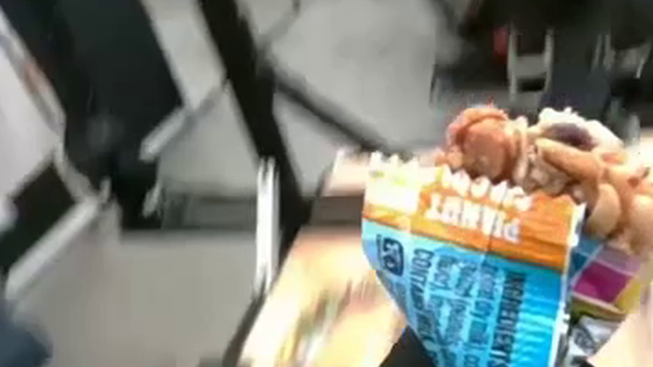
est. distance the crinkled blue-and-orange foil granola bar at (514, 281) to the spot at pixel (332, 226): 0.72 m
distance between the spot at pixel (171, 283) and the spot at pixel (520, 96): 1.52 m
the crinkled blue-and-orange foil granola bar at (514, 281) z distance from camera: 0.07 m
